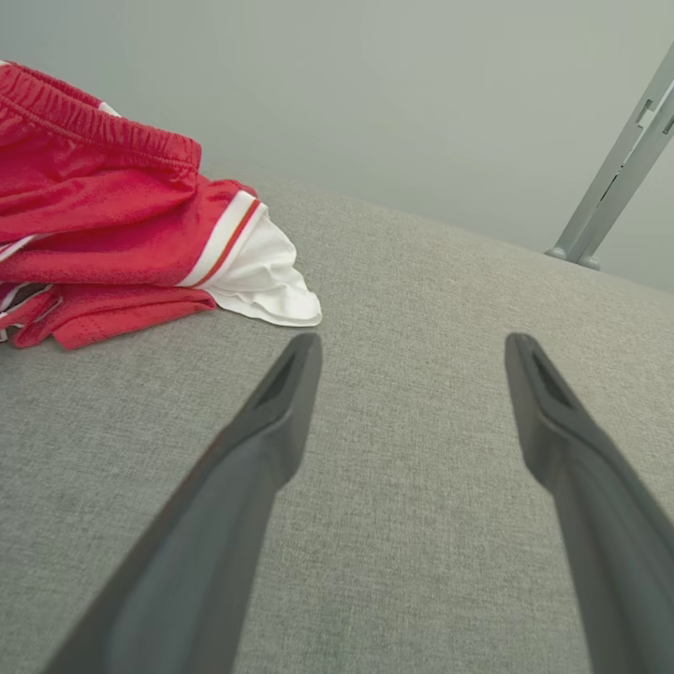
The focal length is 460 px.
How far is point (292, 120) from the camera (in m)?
0.681
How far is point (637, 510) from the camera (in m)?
0.064
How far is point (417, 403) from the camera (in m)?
0.254
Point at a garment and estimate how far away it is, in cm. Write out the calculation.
Position in the image: (16, 235)
Opposite edges: (6, 62), (56, 341)
Size in the image = sqrt((56 - 6)^2 + (341 - 62)^2) = 283 px
Real size: about 12.2 cm
Distance = focal length * real size / size in the image = 460 * 12.2 / 283 = 19.8 cm
